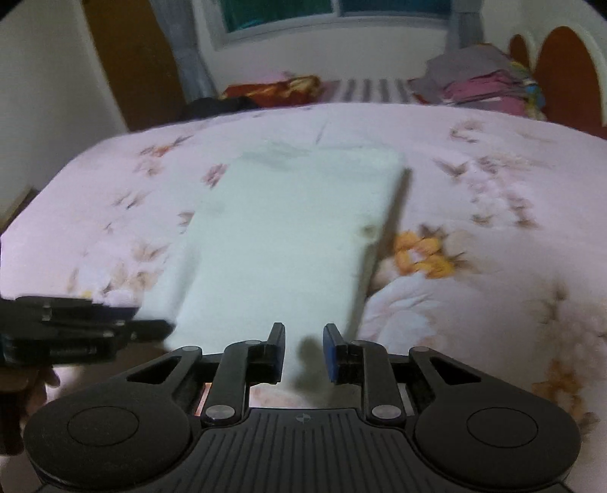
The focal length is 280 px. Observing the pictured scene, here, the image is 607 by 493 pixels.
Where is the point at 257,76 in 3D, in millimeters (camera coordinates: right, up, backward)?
(-329, 1321, -1661)

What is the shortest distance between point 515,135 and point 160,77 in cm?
234.8

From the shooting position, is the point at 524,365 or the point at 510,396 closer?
the point at 510,396

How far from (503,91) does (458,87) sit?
0.725 feet

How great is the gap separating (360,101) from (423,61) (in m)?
0.682

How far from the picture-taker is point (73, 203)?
0.459 meters

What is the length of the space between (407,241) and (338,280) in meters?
0.080

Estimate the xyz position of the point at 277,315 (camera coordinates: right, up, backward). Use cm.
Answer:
(-2.1, -3.9, -21.0)

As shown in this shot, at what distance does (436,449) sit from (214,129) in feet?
1.967

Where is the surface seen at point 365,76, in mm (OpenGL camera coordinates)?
(402, 1230, -1533)

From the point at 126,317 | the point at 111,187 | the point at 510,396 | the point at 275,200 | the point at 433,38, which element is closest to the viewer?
the point at 510,396

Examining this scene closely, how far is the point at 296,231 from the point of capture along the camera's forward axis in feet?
0.880

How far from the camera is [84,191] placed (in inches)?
18.86

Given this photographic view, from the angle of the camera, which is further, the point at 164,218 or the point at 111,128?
the point at 111,128

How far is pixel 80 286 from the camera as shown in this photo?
27.6 cm

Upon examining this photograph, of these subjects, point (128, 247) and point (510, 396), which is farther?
point (128, 247)

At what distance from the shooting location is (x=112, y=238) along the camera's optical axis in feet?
1.069

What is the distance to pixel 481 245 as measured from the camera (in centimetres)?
23.0

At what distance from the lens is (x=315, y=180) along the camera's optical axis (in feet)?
1.040

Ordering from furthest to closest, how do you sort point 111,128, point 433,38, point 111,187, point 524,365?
point 111,128 > point 433,38 > point 111,187 > point 524,365

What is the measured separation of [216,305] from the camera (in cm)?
22.9

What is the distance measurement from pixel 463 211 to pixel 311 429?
286 millimetres

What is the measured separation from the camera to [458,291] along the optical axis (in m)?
0.198
